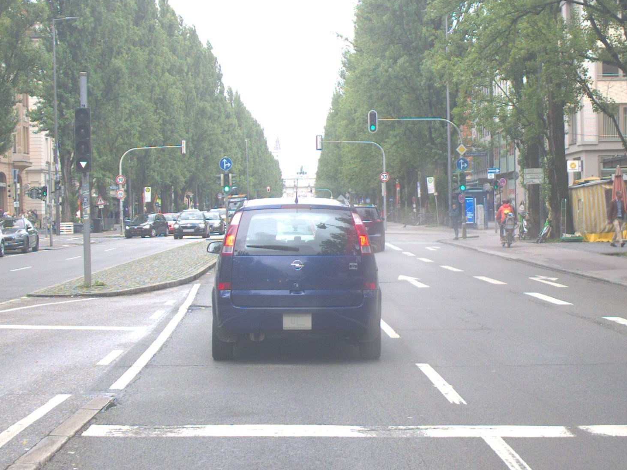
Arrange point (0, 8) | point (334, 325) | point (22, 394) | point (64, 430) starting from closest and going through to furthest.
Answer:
point (64, 430) → point (22, 394) → point (334, 325) → point (0, 8)

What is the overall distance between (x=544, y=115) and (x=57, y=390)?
46.6 m

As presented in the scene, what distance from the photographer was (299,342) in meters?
14.0

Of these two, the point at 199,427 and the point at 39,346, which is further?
the point at 39,346

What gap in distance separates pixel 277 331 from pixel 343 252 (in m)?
1.06

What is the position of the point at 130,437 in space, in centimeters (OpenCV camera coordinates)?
(-121, 133, 973)

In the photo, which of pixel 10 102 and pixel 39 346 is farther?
pixel 10 102

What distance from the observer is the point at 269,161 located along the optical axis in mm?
68810

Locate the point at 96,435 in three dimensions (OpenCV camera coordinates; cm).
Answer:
(-143, 131, 971)

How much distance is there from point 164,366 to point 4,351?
214 cm

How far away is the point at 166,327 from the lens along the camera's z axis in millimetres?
18295

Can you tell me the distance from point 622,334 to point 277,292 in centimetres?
564

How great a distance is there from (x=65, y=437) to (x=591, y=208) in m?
47.8

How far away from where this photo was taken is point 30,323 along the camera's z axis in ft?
62.3

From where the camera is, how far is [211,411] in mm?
10874

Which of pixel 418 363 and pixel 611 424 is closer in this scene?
pixel 611 424

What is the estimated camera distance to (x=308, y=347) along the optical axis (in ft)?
44.5

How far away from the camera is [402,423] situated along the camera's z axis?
33.9 feet

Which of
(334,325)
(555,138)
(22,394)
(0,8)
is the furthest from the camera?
(0,8)

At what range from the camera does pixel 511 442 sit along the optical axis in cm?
954

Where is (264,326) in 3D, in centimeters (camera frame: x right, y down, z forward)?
(-46, 84, 1363)

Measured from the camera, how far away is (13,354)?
15034mm

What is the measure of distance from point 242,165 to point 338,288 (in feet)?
182
